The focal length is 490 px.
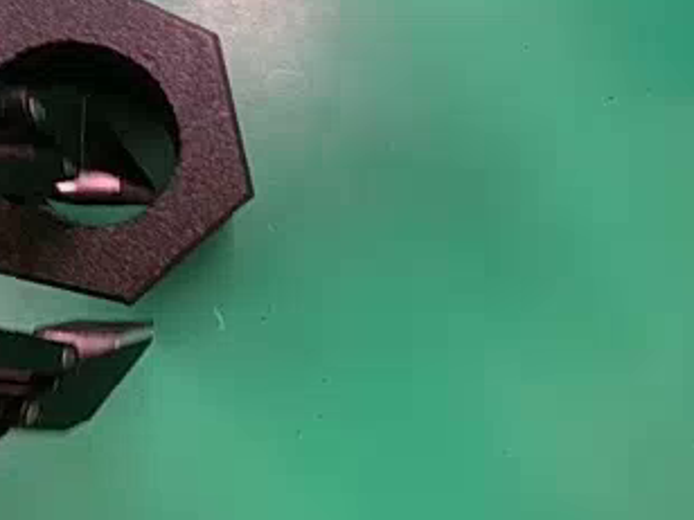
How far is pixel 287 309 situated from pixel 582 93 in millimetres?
199

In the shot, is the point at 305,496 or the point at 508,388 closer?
the point at 305,496

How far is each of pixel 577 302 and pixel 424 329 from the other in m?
0.098

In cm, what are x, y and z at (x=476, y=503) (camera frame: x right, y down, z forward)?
(6.9, 13.0, 25.6)

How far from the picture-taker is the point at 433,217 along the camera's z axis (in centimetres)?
23.7

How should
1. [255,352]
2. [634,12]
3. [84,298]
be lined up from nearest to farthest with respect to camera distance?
[84,298]
[255,352]
[634,12]

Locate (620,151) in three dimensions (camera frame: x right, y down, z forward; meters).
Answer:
(0.157, -0.062, 0.276)

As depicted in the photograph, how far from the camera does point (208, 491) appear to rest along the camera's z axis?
0.678 ft

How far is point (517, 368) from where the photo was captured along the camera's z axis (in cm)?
26.0

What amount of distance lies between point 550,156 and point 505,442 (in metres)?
0.156

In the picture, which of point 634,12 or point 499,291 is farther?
point 634,12

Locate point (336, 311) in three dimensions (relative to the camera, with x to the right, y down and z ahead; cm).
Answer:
(-0.5, 2.4, 22.2)

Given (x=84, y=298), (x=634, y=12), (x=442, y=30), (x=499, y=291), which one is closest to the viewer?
(x=84, y=298)

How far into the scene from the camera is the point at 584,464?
0.923 ft

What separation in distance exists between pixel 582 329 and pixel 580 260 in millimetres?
40

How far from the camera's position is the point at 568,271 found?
0.880 feet

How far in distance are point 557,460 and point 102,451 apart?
0.235 m

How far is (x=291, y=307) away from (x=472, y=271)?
0.094 metres

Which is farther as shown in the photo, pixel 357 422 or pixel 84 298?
pixel 357 422

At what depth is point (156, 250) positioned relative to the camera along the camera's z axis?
0.468ft

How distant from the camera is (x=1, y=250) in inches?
5.06

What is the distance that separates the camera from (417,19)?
228 millimetres

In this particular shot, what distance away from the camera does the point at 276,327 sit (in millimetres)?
213
